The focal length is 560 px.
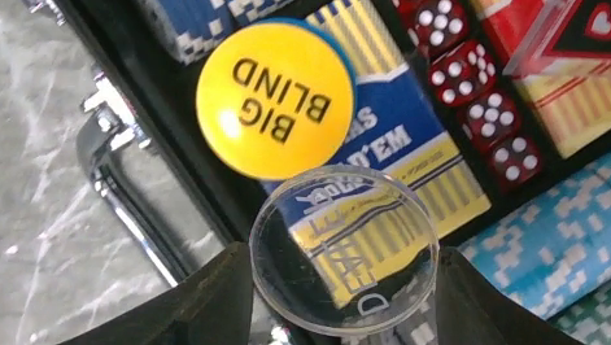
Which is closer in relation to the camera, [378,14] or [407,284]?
[407,284]

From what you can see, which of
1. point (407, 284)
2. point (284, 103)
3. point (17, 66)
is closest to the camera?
point (407, 284)

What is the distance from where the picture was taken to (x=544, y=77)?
193mm

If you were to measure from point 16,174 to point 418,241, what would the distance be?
0.16 meters

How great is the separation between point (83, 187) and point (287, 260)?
0.371ft

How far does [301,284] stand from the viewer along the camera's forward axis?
155mm

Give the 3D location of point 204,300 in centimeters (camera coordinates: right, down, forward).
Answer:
(-1.8, 2.3, 10.2)

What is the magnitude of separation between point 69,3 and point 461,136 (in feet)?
0.45

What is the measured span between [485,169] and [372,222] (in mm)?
76

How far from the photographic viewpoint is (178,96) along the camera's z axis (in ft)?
0.62

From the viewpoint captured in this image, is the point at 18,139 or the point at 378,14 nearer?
the point at 378,14

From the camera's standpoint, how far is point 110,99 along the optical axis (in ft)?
0.63

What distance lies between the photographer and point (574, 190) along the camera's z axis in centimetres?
19.0

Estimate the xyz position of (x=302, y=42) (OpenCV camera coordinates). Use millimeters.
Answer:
(0, -41, 182)

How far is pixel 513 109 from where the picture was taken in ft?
0.64

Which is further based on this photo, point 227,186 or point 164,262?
point 164,262

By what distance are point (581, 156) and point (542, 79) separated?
3.3 centimetres

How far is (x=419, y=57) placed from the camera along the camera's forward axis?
19.5cm

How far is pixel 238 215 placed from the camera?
188mm

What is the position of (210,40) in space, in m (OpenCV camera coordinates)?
(-0.030, -0.042, 0.187)

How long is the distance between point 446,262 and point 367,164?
78 mm

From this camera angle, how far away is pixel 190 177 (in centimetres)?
19.2

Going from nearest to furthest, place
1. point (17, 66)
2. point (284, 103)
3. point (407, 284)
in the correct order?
point (407, 284), point (284, 103), point (17, 66)
